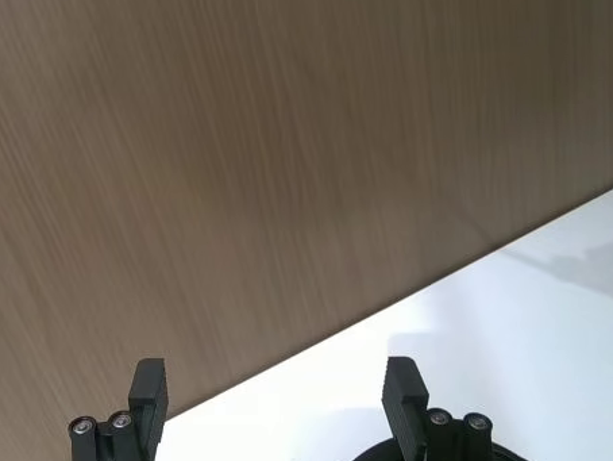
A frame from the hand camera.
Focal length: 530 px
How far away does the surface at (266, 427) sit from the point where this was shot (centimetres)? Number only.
36.9

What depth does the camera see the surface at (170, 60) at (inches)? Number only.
13.3

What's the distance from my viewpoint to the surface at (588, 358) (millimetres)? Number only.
370

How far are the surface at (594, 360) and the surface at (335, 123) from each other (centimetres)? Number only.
24.3

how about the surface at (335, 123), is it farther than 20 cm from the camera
Yes.

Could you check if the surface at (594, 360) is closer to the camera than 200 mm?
No.

